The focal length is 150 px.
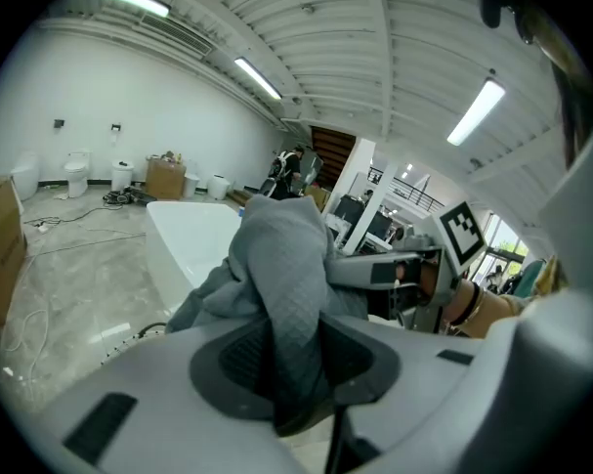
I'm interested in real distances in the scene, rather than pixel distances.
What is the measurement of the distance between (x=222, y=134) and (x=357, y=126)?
9.994 ft

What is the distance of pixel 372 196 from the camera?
265.3cm

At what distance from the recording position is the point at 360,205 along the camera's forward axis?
9.832ft

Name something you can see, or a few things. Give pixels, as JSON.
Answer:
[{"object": "cardboard box", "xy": [1, 247]}]

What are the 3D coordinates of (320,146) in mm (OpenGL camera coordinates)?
(703, 2588, -3799)

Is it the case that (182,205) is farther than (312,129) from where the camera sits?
No

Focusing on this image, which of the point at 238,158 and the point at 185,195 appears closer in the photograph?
the point at 185,195

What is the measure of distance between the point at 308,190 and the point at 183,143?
292.7cm

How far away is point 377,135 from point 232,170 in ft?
11.875

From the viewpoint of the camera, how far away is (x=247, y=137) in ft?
11.425

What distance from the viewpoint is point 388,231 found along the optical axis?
2957 millimetres

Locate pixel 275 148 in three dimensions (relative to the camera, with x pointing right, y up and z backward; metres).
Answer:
(-0.703, 2.972, -4.466)

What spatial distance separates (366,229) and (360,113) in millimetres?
2301

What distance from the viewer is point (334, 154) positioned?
3832 millimetres

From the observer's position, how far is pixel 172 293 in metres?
0.591

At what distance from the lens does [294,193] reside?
294.1 cm

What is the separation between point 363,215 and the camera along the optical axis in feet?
9.100

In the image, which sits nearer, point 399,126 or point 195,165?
point 399,126
